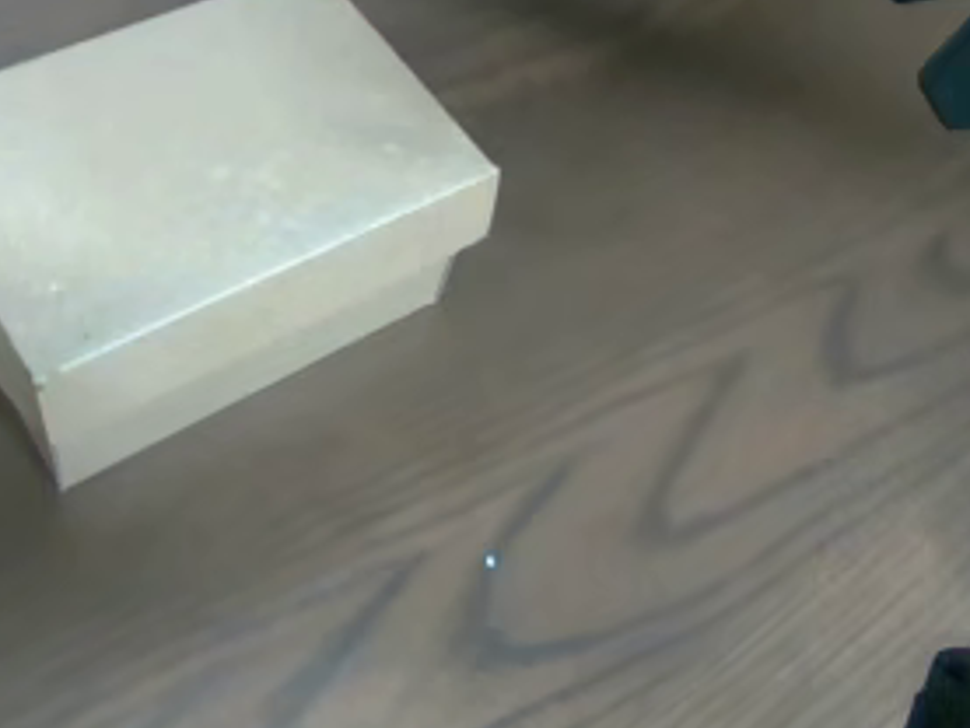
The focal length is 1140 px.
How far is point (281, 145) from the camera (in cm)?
44.2
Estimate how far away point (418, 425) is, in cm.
50.8
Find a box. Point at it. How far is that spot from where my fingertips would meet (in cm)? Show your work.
Where the fingertips would meet: at (360, 708), depth ~ 9.5 cm
Box: at (197, 194), depth ~ 42.4 cm
Forward = object depth - fingertip depth = 42.4 - 9.5 = 32.9 cm
Right of the fingertips ~ -6.4 cm
Down from the fingertips ~ -7.6 cm
Distance = sqrt(forward**2 + right**2 + down**2) = sqrt(32.9**2 + (-6.4)**2 + (-7.6)**2) = 34.4 cm
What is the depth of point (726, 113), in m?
0.634
